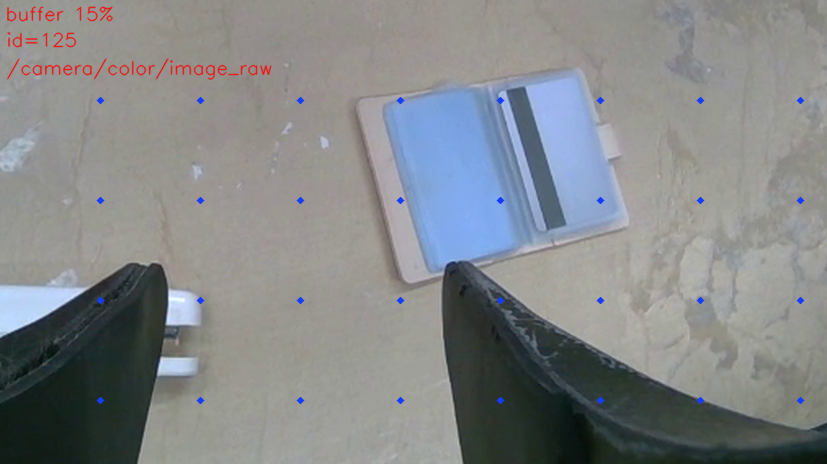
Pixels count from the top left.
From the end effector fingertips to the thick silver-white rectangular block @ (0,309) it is 20.1 centimetres.
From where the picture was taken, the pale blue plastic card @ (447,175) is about 39.4 centimetres away.
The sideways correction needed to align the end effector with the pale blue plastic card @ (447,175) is 6.8 centimetres to the right.
